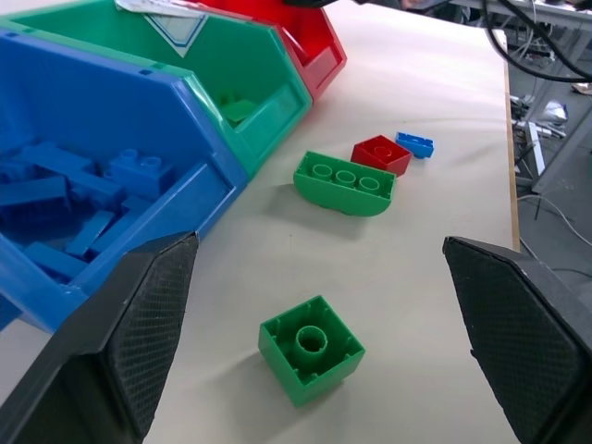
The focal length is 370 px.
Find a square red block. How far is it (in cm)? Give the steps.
Location: (379, 153)
Edges: (355, 144), (409, 162)
Size in pixels = sqrt((409 - 355)^2 + (162 - 144)^2) = 57 px
Actual size ≈ 4.0 cm
Depth = focal length * actual size / size in pixels = 370 * 4.0 / 57 = 26.0 cm
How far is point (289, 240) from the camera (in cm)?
21.8
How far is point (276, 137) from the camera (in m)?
0.237
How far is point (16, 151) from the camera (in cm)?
21.6
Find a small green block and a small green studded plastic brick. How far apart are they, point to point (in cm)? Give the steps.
Small green block: at (352, 189), depth ≈ 22.0 cm
Small green studded plastic brick: at (307, 346), depth ≈ 15.1 cm
Offset in the image plane ≈ 7.8 cm
Depth offset = 22.0 - 15.1 = 6.9 cm
Distance = sqrt(offset in the image plane^2 + depth offset^2) = sqrt(7.8^2 + 6.9^2) = 10.4 cm
